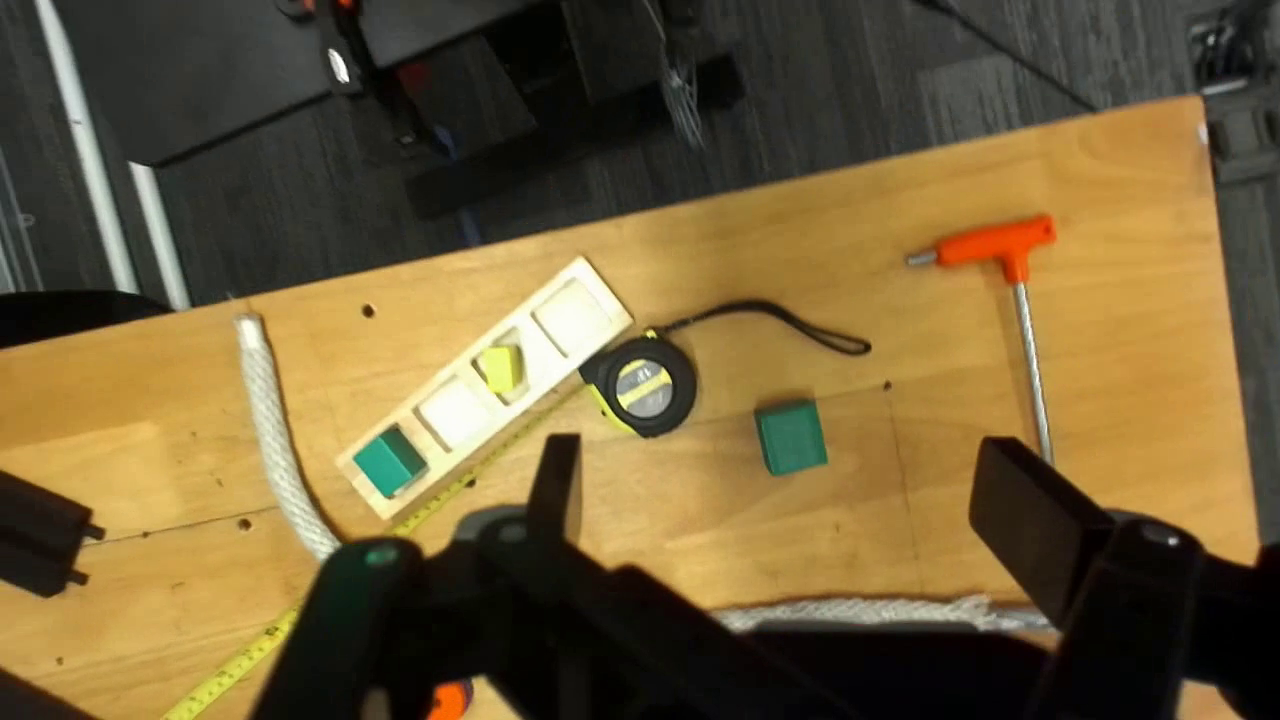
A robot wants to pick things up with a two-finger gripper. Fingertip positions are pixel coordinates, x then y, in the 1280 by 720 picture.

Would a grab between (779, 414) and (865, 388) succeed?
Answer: No

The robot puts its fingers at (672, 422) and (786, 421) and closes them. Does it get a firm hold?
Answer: No

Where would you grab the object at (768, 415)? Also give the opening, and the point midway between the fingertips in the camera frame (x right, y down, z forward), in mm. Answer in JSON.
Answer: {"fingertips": [[743, 442], [830, 422]], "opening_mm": 59, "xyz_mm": [95, 45, 485]}

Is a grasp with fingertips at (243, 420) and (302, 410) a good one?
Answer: Yes

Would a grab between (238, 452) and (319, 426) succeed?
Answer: Yes

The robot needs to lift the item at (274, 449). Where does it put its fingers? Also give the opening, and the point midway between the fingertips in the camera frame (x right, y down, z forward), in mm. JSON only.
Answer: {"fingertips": [[247, 446], [315, 445]], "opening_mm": 46, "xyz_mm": [-245, 56, 497]}

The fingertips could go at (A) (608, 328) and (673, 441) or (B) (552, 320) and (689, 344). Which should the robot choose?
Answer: A

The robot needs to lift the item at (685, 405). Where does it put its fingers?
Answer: [[570, 373], [706, 390]]

